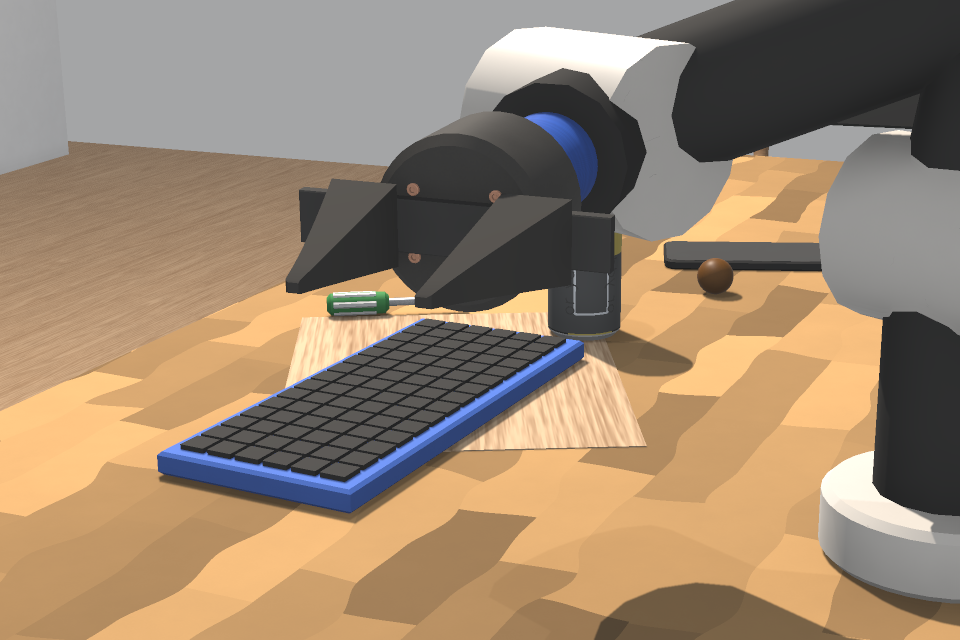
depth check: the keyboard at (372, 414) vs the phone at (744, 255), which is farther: the phone
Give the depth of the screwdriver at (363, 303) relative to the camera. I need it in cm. 120 centimeters
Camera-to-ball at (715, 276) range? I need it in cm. 124 centimeters
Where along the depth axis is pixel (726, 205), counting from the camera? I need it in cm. 157 centimeters
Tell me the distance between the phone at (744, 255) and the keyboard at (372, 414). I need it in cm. 51 centimeters
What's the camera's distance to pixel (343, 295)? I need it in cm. 120 centimeters
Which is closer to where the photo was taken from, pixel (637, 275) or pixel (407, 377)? pixel (407, 377)
